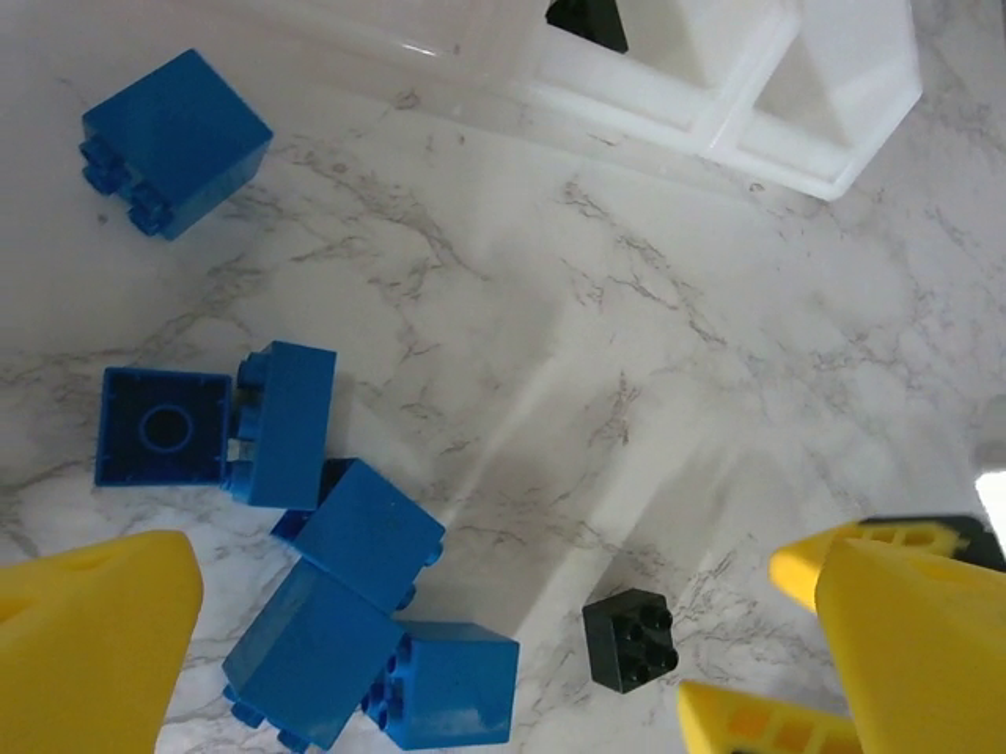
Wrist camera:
Cropping away the half of the image without the blue brick near (162, 435), which half would be kept, left or right?
Answer:
left
Would you need to subtract from the blue lego near (173, 142)'s x-coordinate to reach the centre's x?
Answer:
no
